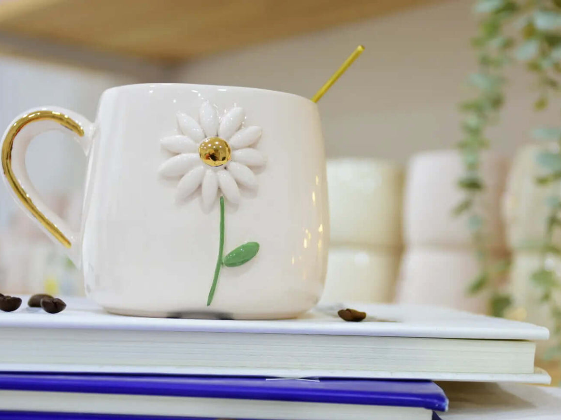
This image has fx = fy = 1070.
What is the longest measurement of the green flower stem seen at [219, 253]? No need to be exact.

around 4 cm

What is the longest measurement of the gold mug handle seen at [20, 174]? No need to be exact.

around 6 cm

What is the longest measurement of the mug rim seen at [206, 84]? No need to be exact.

around 8 cm

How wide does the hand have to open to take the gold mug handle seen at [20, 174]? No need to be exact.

around 3 cm

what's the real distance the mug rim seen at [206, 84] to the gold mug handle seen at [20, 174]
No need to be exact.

around 8 cm

